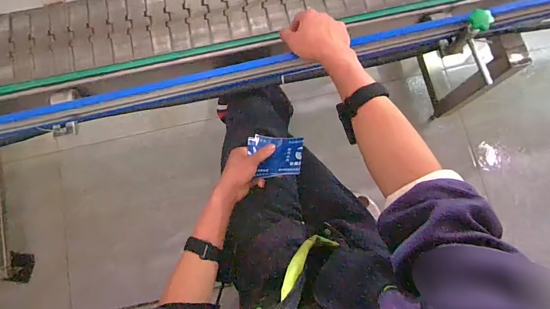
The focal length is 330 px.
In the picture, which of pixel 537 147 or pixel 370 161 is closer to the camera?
pixel 370 161

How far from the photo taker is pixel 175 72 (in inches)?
25.83

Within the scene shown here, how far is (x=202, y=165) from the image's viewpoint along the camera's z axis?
1.325 metres

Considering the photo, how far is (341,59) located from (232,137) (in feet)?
1.003

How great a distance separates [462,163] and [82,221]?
1613 millimetres

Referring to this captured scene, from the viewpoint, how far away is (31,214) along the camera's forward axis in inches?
51.97

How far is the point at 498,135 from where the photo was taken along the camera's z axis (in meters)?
1.296

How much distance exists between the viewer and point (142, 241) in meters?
1.349

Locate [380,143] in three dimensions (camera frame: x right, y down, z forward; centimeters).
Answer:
(14.1, -1.5, 43.9)

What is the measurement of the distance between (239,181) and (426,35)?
434 millimetres

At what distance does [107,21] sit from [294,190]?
1.655 feet

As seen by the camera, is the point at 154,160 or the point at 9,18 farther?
the point at 154,160

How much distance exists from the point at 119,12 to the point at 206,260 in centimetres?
51.5

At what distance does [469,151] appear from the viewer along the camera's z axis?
4.449 feet

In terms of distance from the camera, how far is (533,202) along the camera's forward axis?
4.068 ft

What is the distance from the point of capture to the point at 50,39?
65.4 cm

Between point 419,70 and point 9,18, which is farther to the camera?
point 419,70

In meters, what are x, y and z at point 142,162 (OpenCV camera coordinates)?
(-0.561, 0.034, 1.376)

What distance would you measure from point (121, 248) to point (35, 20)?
0.965 metres

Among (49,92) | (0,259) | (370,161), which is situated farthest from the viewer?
(0,259)

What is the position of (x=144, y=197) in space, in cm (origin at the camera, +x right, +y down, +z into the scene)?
(-54.6, 18.1, 136.6)

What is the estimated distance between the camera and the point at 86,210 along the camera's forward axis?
4.460ft

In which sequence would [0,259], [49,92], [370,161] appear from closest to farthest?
[370,161]
[49,92]
[0,259]
